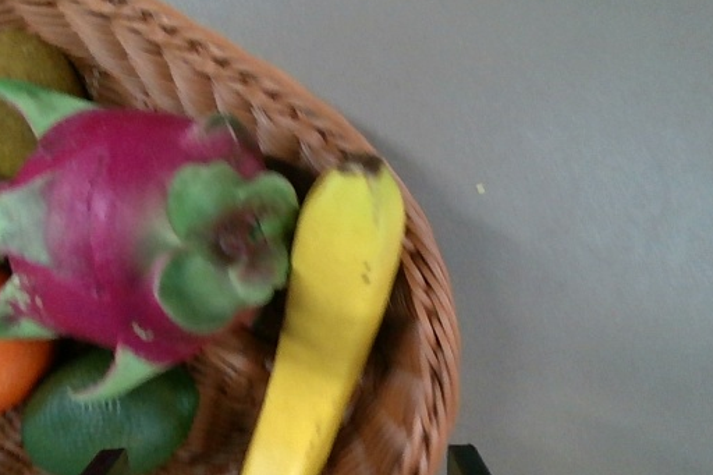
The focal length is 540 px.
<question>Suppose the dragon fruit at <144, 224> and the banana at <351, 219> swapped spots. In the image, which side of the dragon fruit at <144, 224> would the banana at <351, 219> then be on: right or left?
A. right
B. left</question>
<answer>B. left</answer>
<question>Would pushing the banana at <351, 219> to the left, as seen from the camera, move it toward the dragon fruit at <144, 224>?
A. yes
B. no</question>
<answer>A. yes</answer>
